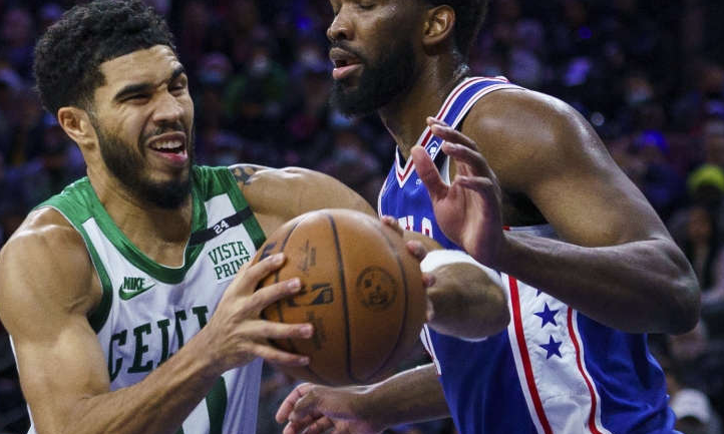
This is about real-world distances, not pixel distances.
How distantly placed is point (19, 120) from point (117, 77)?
1630cm

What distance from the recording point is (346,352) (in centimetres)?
570

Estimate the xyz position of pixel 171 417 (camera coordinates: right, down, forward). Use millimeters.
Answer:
(-440, 464, 5923)

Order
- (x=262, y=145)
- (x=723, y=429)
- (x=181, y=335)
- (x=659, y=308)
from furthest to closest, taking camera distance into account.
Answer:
(x=262, y=145) → (x=723, y=429) → (x=181, y=335) → (x=659, y=308)

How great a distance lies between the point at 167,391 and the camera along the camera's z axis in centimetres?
588

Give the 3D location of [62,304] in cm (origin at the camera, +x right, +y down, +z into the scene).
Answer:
(-78, 23, 669)

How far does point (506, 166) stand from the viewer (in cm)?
617

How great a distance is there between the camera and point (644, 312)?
5601 mm

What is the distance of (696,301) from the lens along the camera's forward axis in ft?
18.9

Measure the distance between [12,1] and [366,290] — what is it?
74.2 ft

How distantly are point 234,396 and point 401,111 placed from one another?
95 cm

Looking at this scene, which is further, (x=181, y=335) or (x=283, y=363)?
(x=181, y=335)

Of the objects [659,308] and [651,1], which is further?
[651,1]

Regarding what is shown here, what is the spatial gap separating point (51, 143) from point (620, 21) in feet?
17.3

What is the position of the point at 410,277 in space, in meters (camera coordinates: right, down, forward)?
(0.11, 0.13, 5.73)

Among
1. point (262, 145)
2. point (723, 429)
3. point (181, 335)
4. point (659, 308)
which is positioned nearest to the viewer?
point (659, 308)

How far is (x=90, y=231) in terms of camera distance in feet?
23.6

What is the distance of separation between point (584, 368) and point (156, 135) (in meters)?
1.56

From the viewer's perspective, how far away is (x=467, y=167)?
530cm

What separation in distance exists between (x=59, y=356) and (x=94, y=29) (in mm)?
1321

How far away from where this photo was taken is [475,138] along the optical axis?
20.9ft

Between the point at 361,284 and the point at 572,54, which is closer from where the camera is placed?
the point at 361,284

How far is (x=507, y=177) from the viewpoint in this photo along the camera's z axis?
618 cm
